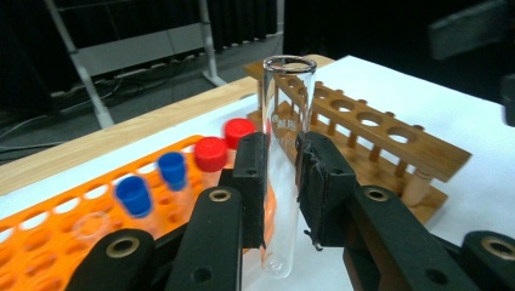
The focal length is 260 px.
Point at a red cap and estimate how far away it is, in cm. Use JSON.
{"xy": [209, 152], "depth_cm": 14.8}
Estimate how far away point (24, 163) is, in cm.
35.6
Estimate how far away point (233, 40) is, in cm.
236.8
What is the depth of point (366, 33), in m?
1.10
